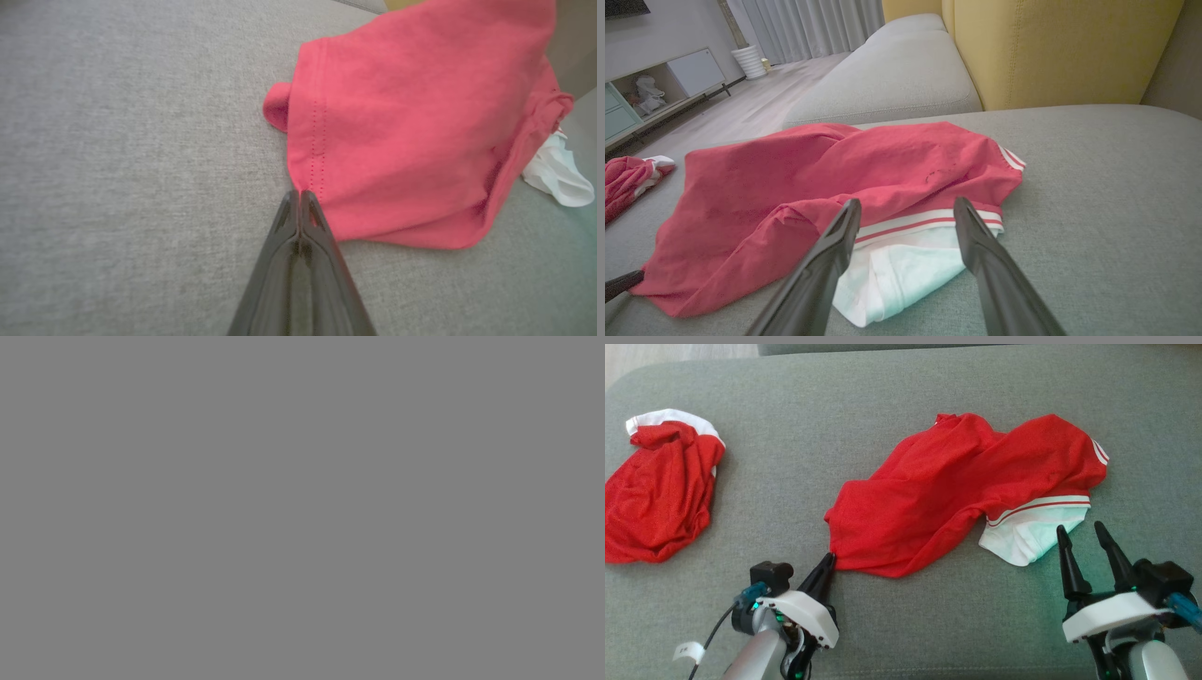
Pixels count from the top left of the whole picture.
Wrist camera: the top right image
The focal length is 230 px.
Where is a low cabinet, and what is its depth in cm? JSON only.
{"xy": [696, 72], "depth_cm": 209.7}
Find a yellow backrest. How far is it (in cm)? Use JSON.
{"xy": [1048, 47], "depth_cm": 41.2}
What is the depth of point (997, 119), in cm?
36.4
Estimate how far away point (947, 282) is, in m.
0.175
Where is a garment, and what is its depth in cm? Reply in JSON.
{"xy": [815, 186], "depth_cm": 22.3}
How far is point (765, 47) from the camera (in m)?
3.507
